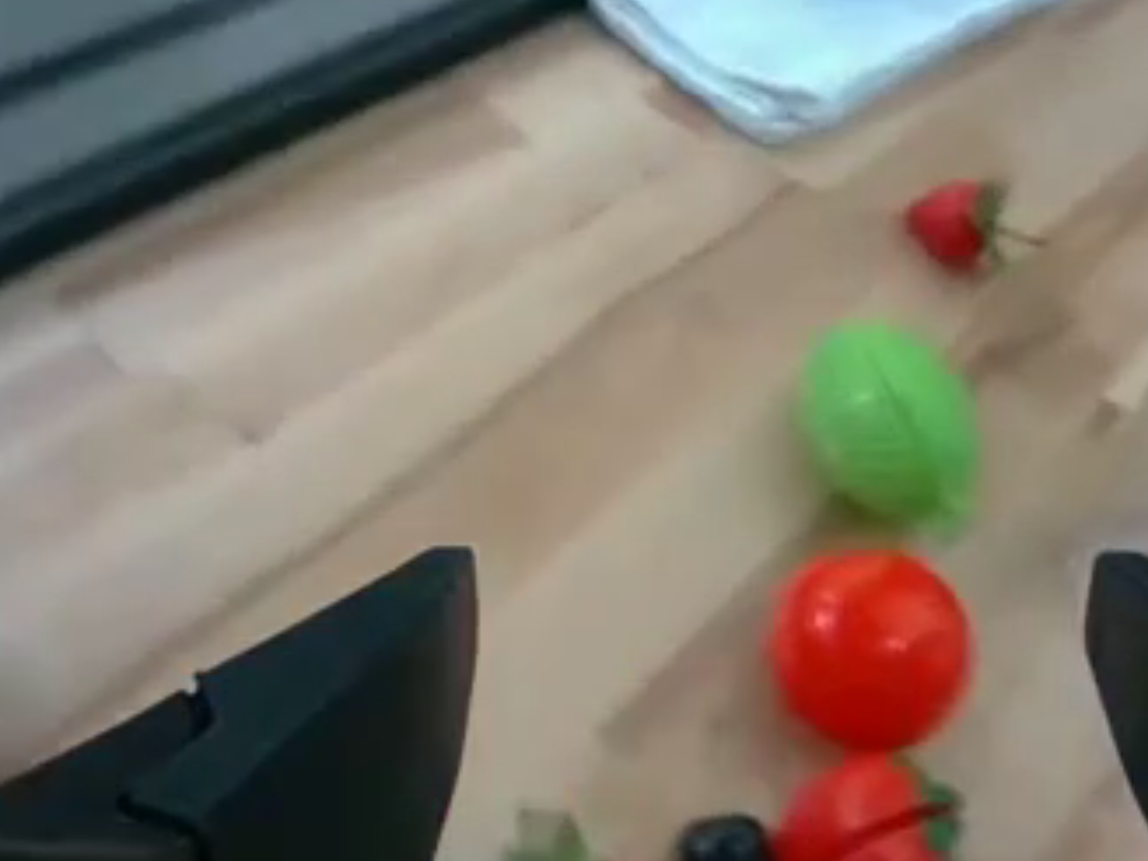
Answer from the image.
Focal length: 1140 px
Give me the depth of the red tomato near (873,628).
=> About 28.8 centimeters
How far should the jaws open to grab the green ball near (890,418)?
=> About 5.2 centimeters
